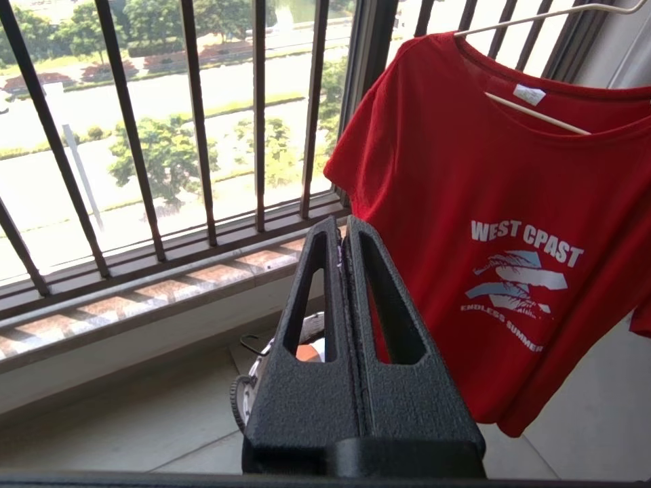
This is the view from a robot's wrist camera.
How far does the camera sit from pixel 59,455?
100.4 centimetres
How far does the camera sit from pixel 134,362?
106.4 centimetres
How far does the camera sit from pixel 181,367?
117.0 centimetres
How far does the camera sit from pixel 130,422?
107.0 centimetres
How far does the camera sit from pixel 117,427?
105.8 centimetres
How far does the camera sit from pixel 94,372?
102.5 centimetres
